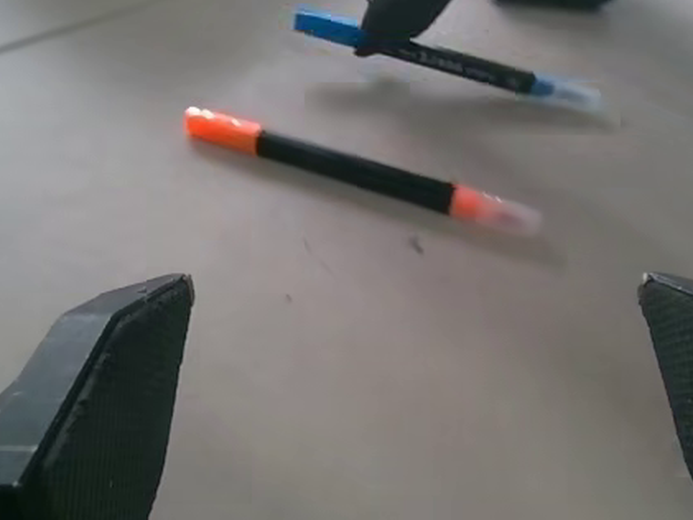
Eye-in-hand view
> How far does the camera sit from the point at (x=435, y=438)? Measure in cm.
17.4 cm
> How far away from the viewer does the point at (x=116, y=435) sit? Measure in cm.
7.1 cm
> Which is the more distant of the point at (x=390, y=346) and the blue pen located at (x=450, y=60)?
The blue pen located at (x=450, y=60)
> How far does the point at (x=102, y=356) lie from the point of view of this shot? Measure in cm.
7.0 cm
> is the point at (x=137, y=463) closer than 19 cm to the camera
Yes
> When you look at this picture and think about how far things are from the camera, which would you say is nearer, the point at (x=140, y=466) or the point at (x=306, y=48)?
The point at (x=140, y=466)
